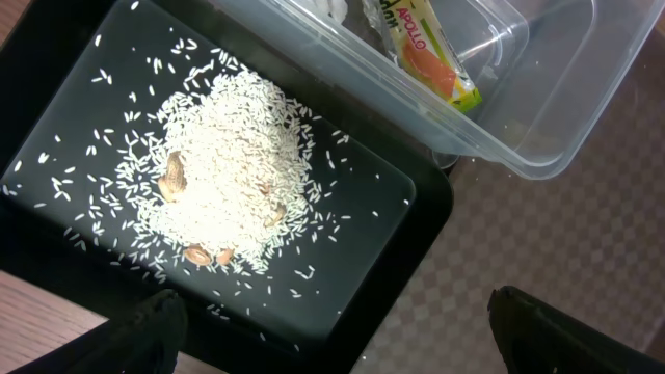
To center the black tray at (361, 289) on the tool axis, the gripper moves 2.1 cm to the right and 11.8 cm down.
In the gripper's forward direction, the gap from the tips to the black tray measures 13.4 cm.
